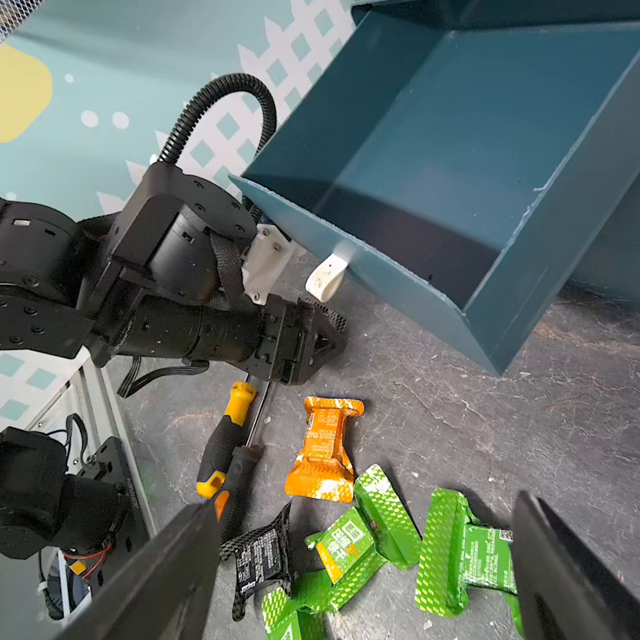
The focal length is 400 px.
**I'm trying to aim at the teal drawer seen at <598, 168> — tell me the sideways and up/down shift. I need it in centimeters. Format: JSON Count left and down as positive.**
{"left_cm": -8.8, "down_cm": -6.5}

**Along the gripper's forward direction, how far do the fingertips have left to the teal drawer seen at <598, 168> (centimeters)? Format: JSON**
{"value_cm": 9.2}

